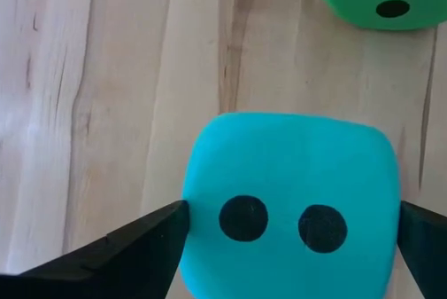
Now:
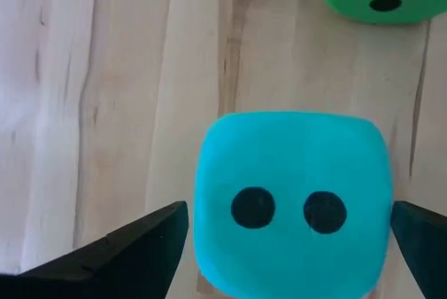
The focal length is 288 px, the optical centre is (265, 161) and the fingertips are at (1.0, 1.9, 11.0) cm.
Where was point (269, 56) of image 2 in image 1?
[271, 63]
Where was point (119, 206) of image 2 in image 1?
[111, 217]
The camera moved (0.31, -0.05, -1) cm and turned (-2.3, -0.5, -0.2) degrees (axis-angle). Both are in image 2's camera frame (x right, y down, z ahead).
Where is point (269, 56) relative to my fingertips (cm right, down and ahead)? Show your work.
In image 1: (271, 63)
Lens distortion: small
With the camera's turn undone = (271, 63) rotated by (2.3, 0.5, 0.2) degrees = (274, 50)
Disparity in y = 50 − 56 = -6 px, too small to triangulate
Depth ≈ 19.3 cm
Right of the camera = (x − centre x) × depth ÷ focal length = (269 − 265) × 19.3 ÷ 288 = 0.3 cm
Down from the camera = (y − centre y) × depth ÷ focal length = (56 − 161) × 19.3 ÷ 288 = -7.0 cm
Offset = (right, down, depth) − fingertips = (0.3, -7.0, 19.3) − (1.0, 1.9, 11.0) = (-0.7, -8.9, 8.3) cm
Between the fingers? no
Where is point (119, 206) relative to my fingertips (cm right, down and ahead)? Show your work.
In image 1: (111, 217)
Lens distortion: small
With the camera's turn undone = (111, 217) rotated by (2.3, 0.5, 0.2) degrees = (115, 204)
Disparity in x = 115 − 119 = -4 px, too small to triangulate
Depth ≈ 20.1 cm
Right of the camera = (x − centre x) × depth ÷ focal length = (119 − 265) × 20.1 ÷ 288 = -10.2 cm
Down from the camera = (y − centre y) × depth ÷ focal length = (206 − 161) × 20.1 ÷ 288 = 3.1 cm
Offset = (right, down, depth) − fingertips = (-10.2, 3.1, 20.1) − (1.0, 1.9, 11.0) = (-11.2, 1.2, 9.1) cm
Between the fingers? no
